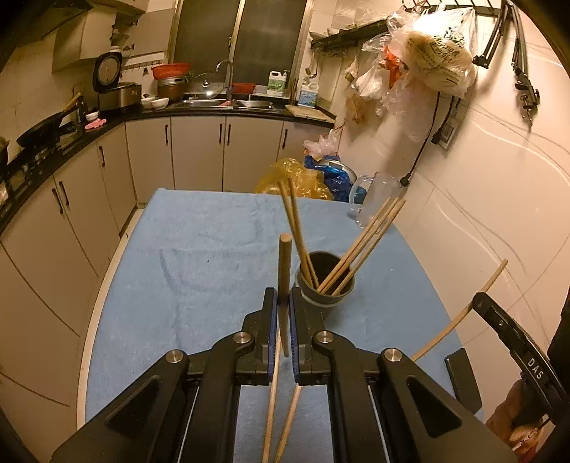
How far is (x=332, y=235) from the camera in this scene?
0.511 meters

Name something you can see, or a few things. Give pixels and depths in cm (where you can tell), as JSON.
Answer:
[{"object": "wooden chopstick", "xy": [285, 264]}, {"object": "blue cloth", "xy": [199, 249], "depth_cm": 40.3}, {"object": "dark grey cup", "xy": [326, 299], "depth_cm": 27.3}]

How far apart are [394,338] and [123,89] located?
1704mm

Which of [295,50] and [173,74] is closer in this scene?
[173,74]

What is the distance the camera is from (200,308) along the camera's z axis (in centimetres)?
31.4

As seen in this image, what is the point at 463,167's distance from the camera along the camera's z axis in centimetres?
44.7

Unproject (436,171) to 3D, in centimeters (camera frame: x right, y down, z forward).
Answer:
(49.2, -21.2, 55.7)

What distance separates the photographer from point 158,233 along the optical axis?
0.410 metres

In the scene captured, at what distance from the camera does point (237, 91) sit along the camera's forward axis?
1463mm

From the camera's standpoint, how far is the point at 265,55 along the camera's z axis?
4.446 feet

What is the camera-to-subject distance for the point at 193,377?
6.2 centimetres

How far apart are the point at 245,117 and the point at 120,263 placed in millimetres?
1166

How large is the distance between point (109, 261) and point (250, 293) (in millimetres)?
1251

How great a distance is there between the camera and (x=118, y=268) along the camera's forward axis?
32.2 centimetres

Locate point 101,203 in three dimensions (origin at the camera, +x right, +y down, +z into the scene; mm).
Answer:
(-1036, -192, 918)

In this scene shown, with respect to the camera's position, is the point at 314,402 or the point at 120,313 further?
the point at 120,313

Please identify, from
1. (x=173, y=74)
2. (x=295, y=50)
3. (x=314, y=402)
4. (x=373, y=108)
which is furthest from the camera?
(x=295, y=50)

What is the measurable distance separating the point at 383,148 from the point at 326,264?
2.479 ft
